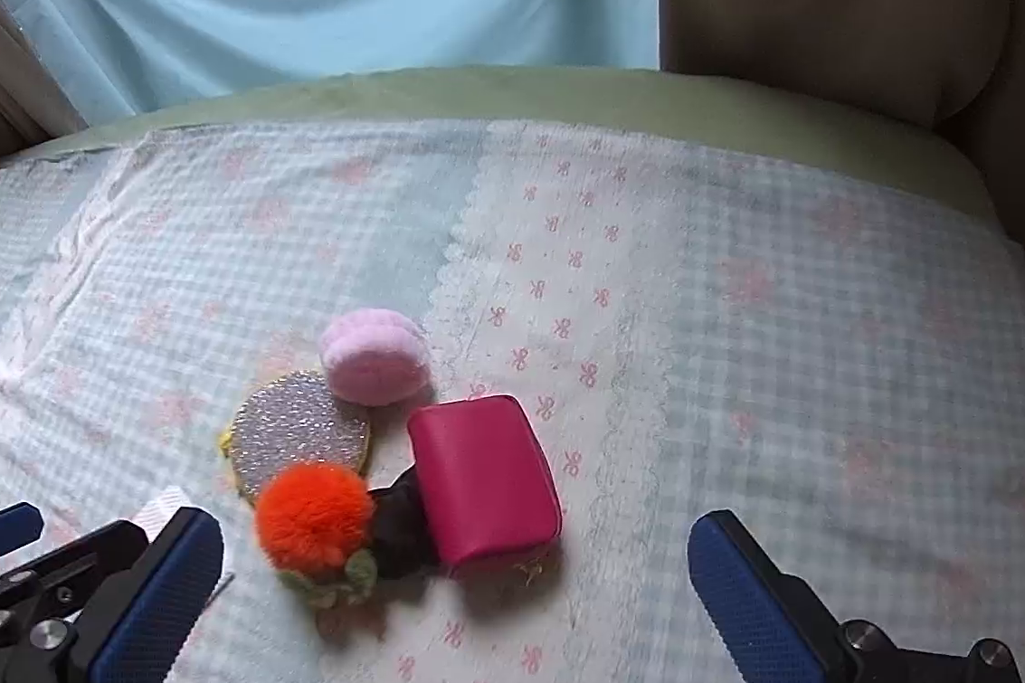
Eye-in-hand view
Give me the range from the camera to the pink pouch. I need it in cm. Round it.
29 cm.
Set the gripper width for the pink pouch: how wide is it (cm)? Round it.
7 cm.
